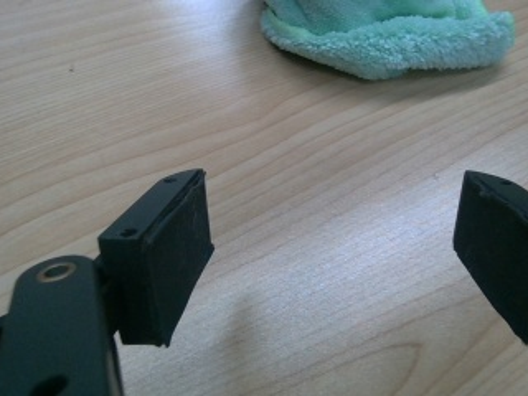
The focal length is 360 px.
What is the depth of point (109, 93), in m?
0.187
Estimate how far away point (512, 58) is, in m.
0.201
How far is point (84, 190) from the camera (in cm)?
15.3
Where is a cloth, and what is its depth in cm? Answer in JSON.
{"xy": [390, 33], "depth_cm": 16.7}
